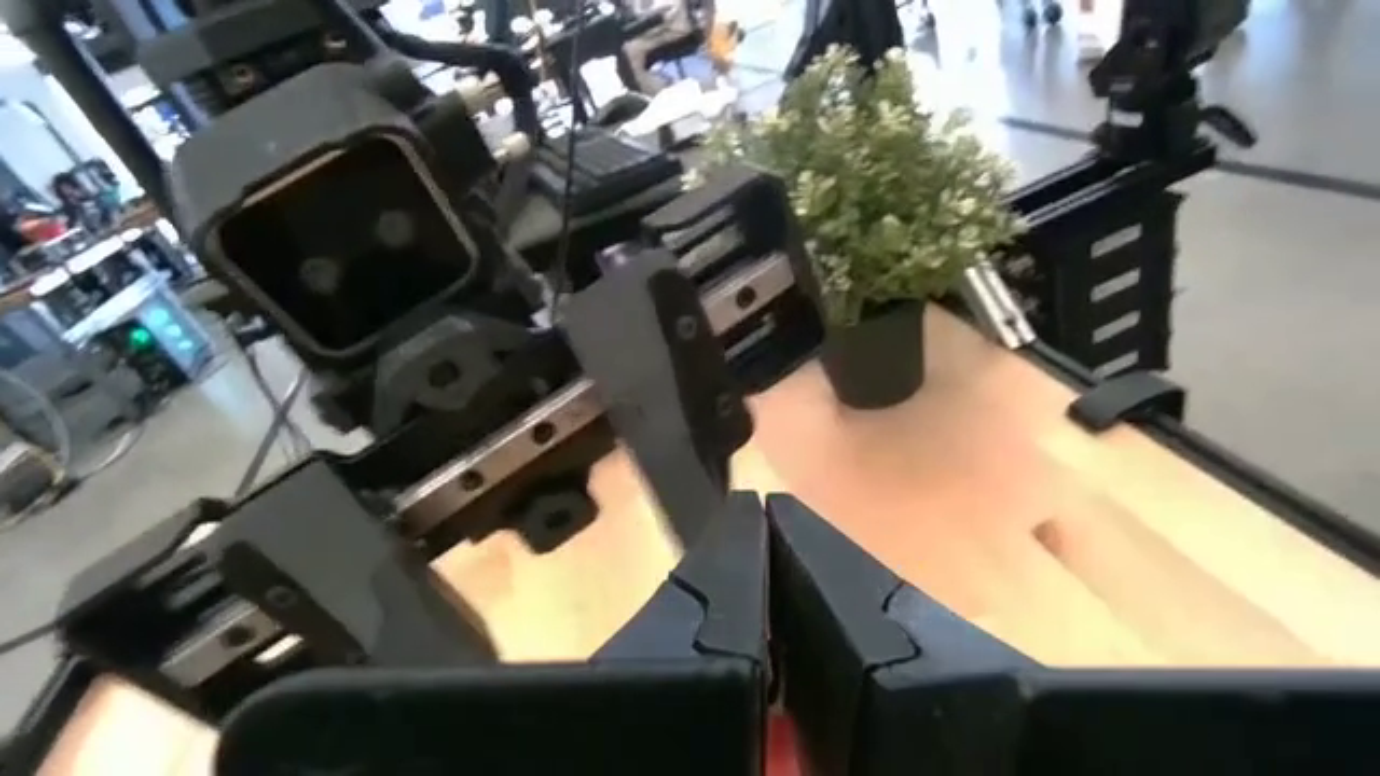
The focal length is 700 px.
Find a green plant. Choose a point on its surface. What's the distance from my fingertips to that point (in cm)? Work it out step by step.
Where the fingertips would meet: at (760, 516), depth ≈ 11.0 cm
Green plant: at (885, 164), depth ≈ 36.0 cm
Ahead = object depth − fingertip depth = 36.0 − 11.0 = 25.0 cm
Right of the fingertips ≈ 8.8 cm
Down from the fingertips ≈ -13.8 cm
Distance = √(ahead² + right² + down²) = √(25.0² + 8.8² + (-13.8)²) = 29.9 cm
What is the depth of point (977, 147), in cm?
37.2
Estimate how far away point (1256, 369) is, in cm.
149.7
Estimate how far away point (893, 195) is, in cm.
36.4
